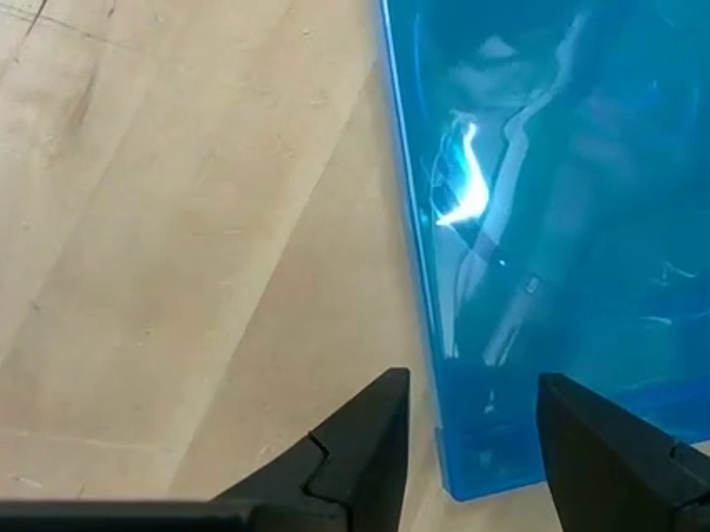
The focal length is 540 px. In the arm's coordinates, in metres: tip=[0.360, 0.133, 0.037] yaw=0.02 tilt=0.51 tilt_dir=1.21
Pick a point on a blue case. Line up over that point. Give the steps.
Blue case: pixel (625, 142)
Where the gripper would land: (453, 394)
Gap right in the picture ≈ 0.046 m
Gap up in the picture ≈ 0.067 m
Picture right, in the arm's axes = (cos(yaw), sin(yaw)) = (cos(0.02), sin(0.02)) = (1.000, 0.020)
Picture up, in the arm's axes = (-sin(yaw), cos(yaw)) = (-0.020, 1.000)
Move = gap right × picture right + gap up × picture up = 0.046 × (1.000, 0.020) + 0.067 × (-0.020, 1.000) = (0.045, 0.068) m
New position = tip + move = (0.360, 0.133) + (0.045, 0.068) = (0.405, 0.201) m
Distance to move = √(0.045² + 0.068²) = 0.082 m
Lined up to begin with (within 0.02 m)? 0.082 ≥ 0.02, so no
